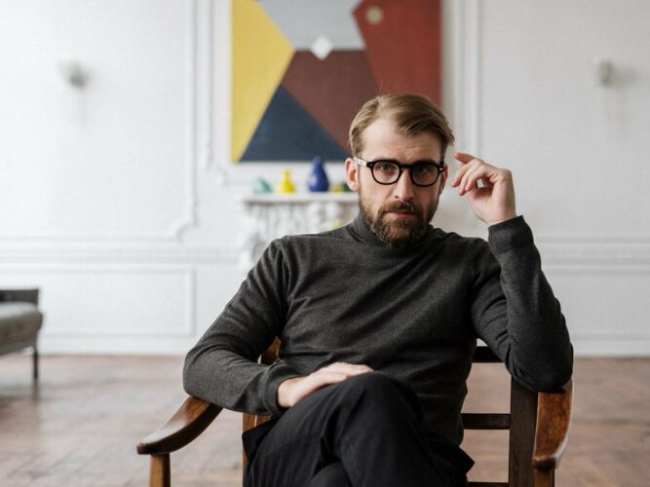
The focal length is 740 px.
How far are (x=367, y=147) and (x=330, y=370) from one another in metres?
0.51

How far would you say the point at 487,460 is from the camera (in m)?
2.86

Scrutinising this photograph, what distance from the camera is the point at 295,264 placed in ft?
4.96

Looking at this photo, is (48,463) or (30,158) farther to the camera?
(30,158)

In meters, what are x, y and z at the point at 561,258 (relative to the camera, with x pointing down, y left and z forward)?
(0.11, -1.77, 5.48)

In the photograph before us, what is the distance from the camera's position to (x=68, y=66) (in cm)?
552

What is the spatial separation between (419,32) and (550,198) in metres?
1.58

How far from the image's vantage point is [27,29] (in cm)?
565

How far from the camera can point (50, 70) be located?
5.64m

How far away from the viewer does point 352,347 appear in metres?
1.40

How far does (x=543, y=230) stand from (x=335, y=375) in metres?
4.66

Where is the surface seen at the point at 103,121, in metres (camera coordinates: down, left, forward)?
(-0.93, 1.68, 5.61)

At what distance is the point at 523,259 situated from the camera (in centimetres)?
128

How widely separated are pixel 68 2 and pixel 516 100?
349 cm

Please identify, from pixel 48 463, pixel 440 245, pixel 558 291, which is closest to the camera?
pixel 440 245

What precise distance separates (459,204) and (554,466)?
15.2 ft

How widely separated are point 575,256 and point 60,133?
13.1ft

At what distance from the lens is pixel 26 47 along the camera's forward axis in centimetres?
565

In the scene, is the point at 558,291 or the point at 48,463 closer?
the point at 48,463

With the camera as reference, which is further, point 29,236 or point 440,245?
point 29,236

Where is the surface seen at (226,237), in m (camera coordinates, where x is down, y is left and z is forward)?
(-0.05, 0.75, 5.59)

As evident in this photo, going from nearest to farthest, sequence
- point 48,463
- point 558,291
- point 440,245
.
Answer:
point 440,245 < point 48,463 < point 558,291

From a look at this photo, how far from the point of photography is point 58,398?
3.94m
